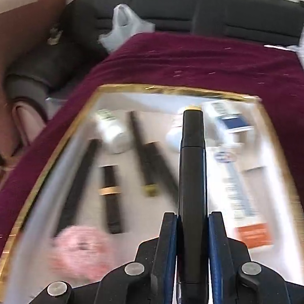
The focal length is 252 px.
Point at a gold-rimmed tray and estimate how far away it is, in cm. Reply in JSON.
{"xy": [271, 162], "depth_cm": 26.4}
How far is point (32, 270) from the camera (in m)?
0.167
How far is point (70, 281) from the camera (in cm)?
15.6
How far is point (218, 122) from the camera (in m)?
0.305
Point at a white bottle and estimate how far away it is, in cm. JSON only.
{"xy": [115, 130], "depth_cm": 27.7}
